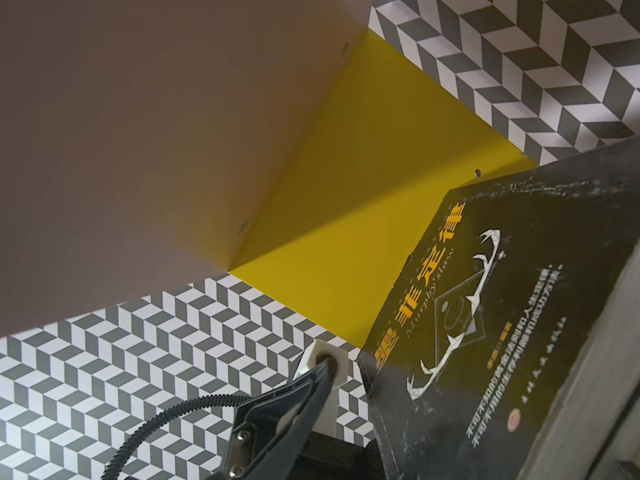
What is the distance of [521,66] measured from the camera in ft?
1.058

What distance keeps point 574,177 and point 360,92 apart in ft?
0.700

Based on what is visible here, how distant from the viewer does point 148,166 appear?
12.1cm

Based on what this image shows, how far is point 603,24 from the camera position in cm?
24.4

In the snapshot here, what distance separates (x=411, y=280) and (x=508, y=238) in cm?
10.4

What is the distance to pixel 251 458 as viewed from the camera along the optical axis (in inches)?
7.79

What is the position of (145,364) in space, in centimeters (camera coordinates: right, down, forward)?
(-25.8, 17.8, 59.6)

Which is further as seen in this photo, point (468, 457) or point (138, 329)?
point (138, 329)

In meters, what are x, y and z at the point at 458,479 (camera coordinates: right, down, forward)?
(0.038, 0.061, 0.093)

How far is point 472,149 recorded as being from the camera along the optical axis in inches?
11.63

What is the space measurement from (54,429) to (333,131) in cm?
57.5

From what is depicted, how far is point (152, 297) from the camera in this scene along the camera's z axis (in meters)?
0.601

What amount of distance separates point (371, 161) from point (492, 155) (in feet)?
0.339

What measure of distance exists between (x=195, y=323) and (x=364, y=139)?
17.16 inches

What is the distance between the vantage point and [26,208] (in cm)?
8.9

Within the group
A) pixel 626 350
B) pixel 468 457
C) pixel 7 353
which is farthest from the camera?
pixel 7 353

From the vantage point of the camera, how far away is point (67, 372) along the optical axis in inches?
22.80

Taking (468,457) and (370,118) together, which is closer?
(468,457)

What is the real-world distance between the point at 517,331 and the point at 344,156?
0.217 metres

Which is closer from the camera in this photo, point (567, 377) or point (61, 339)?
point (567, 377)

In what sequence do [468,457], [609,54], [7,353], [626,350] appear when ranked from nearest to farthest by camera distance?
[626,350] → [468,457] → [609,54] → [7,353]

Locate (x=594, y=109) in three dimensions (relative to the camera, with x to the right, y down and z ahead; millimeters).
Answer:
(241, -107, 297)

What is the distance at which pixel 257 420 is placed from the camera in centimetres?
21.1
